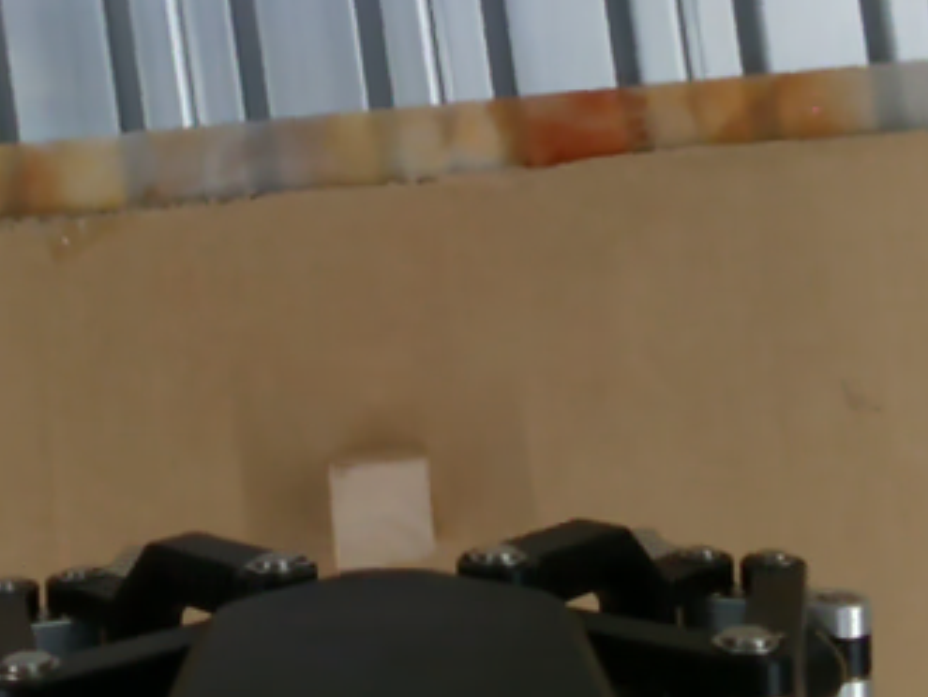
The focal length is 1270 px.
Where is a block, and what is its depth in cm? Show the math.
Location: (381, 504)
Opposite edges: (332, 516), (430, 509)
Size in pixels = sqrt((430 - 332)^2 + (516 - 509)^2) = 98 px
Real size: about 2.8 cm
Distance = focal length * real size / size in pixels = 1270 * 2.8 / 98 = 36.3 cm
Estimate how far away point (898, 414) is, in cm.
39.1
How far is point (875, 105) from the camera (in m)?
0.401
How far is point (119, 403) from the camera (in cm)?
39.1
